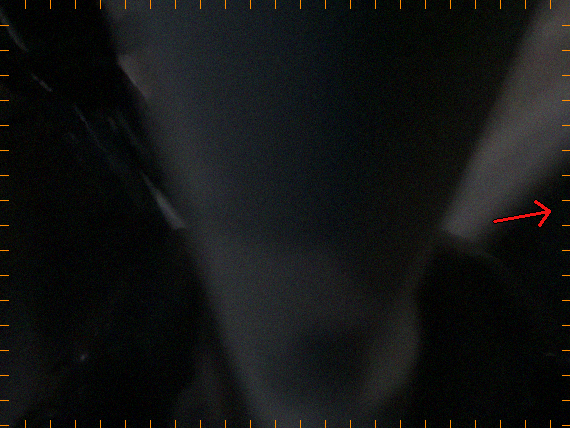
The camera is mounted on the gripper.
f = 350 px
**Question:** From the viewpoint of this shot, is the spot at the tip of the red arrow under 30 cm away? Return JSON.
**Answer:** {"result": true}

